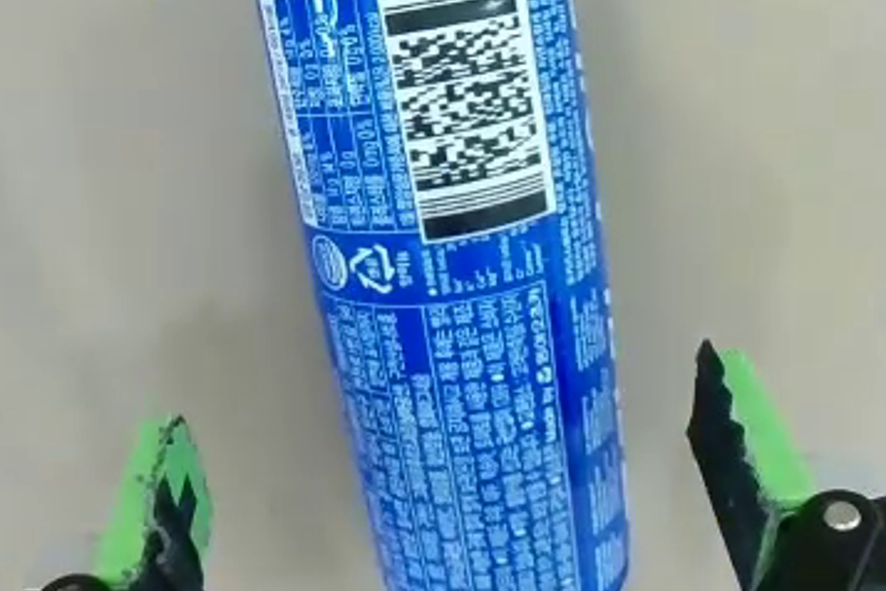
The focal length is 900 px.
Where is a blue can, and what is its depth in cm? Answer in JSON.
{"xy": [460, 294], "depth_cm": 13.5}
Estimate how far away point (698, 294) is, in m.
0.193
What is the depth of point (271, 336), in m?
0.189
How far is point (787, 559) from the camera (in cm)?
8.8
